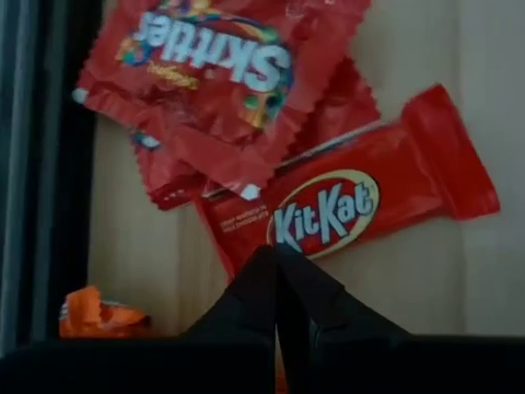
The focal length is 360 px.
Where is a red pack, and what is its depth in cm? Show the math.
Position in the image: (404, 175)
Edge pixels: (224, 263), (471, 146)
Apparent span = √((471 − 224)² + (263 − 146)²) = 273 px
Actual span ≈ 7.6 cm
Depth = focal length × actual span / apparent span = 360 × 7.6 / 273 = 10.0 cm
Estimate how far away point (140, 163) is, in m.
0.116
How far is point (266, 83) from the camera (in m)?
0.100
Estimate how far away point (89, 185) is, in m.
0.136
